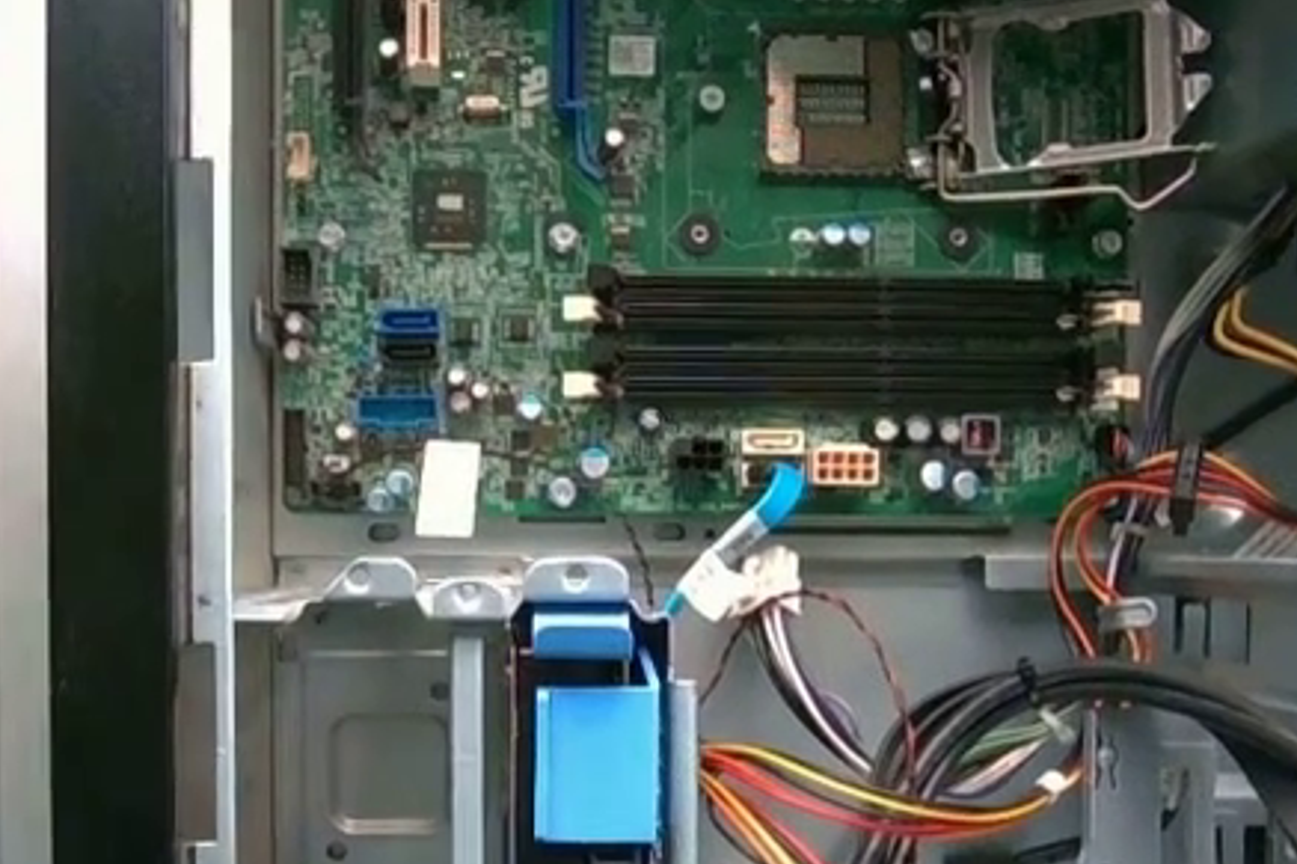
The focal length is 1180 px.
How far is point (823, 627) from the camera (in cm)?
34.9
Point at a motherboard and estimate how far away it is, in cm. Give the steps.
Position in the image: (707, 158)
Edges: (283, 182), (1135, 182)
Span in pixels = 1135 - 283 = 852 px
Actual span ~ 23.7 cm
Distance from the camera = focal length * actual span / span in pixels = 1180 * 23.7 / 852 = 32.8 cm
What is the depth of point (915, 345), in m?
0.33
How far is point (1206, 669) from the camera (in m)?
0.31
